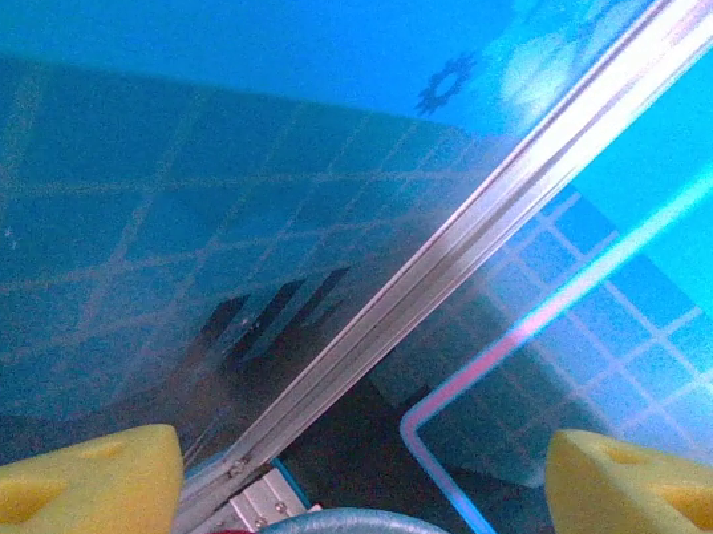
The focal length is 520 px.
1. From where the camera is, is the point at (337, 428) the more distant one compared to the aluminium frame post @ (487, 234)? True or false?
True
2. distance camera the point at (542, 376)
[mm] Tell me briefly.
From the lens, the point at (542, 376) is about 398mm away.
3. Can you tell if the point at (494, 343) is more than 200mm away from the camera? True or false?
True
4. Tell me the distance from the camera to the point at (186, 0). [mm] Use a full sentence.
The camera sees the point at (186, 0) at a depth of 96mm.
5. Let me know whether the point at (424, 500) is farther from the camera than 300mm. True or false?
True
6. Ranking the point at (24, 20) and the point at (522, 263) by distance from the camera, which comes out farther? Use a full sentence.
Between the point at (24, 20) and the point at (522, 263), the greater distance from the camera belongs to the point at (522, 263).
